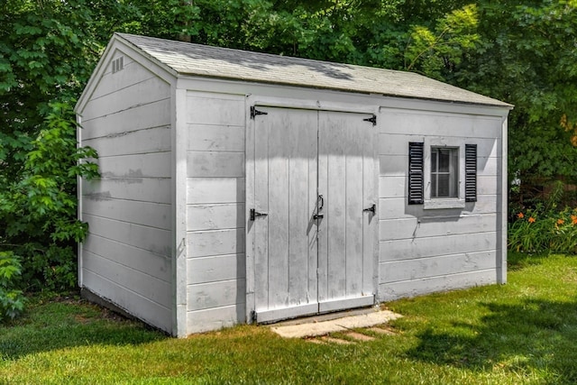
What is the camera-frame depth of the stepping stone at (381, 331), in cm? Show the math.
Edges: (368, 328), (395, 332)
True size across the view ≈ 25.5 cm
Size in the image = √((395 - 368)² + (332 - 328)²) = 27 px
Focal length ≈ 530 px
Depth = focal length × true size / size in the image = 530 × 25.5 / 27 = 500.6 cm
